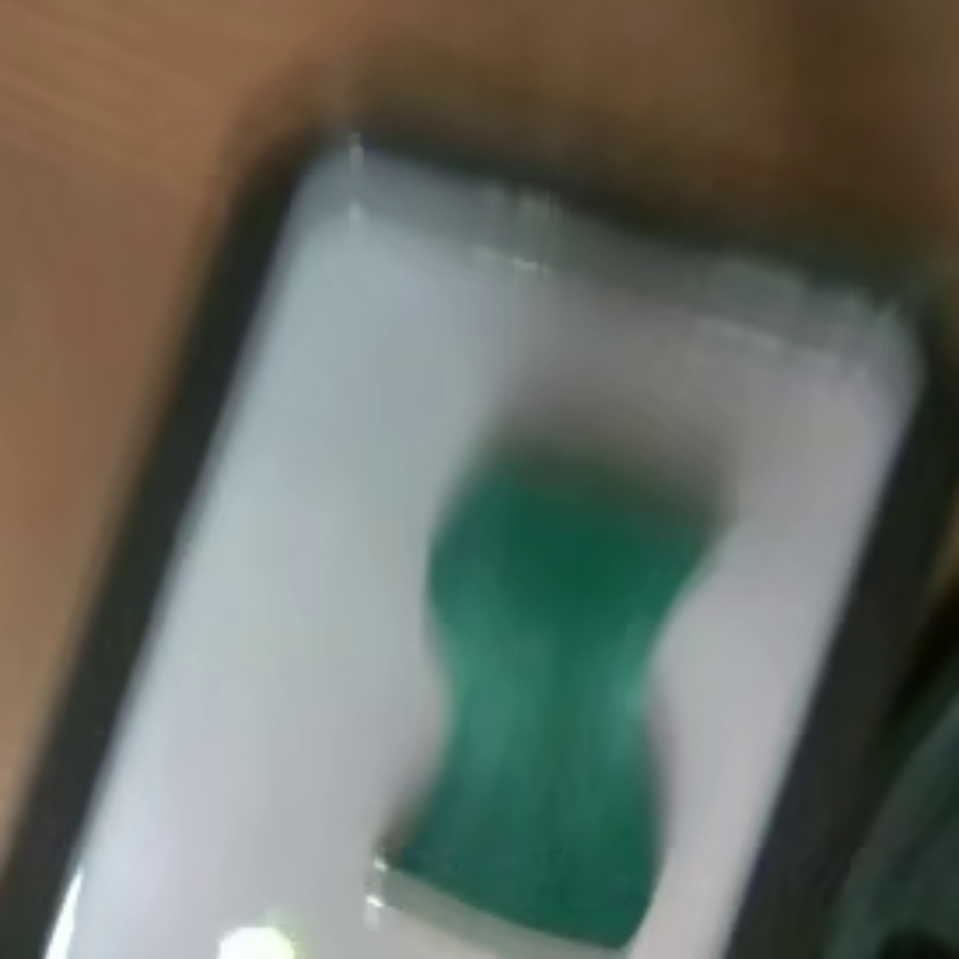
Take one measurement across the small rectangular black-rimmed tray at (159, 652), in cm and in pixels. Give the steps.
Physical size ≈ 21.1 cm
Edge pixels: (95, 602), (844, 833)
Size in the image = √((844 − 95)² + (833 − 602)²) = 784 px
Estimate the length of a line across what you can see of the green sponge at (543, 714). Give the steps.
Physical size ≈ 12.3 cm
Edge pixels: (512, 921), (582, 458)
Size in the image = √((582 − 512)² + (921 − 458)²) = 468 px
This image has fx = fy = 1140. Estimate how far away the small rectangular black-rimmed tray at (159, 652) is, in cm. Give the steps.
Distance from the camera = focal length × physical size ÷ size in the image = 1140 × 21.1 ÷ 784 = 30.7 cm
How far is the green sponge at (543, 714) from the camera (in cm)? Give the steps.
Distance from the camera = focal length × physical size ÷ size in the image = 1140 × 12.3 ÷ 468 = 30.0 cm
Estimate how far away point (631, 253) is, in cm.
31.3
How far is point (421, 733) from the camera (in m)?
0.310
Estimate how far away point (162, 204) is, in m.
0.327
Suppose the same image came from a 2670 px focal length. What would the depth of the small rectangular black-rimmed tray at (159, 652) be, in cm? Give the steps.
Distance from the camera = focal length × physical size ÷ size in the image = 2670 × 21.1 ÷ 784 = 71.9 cm
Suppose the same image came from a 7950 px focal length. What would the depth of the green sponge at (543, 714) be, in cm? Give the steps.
Distance from the camera = focal length × physical size ÷ size in the image = 7950 × 12.3 ÷ 468 = 208.9 cm
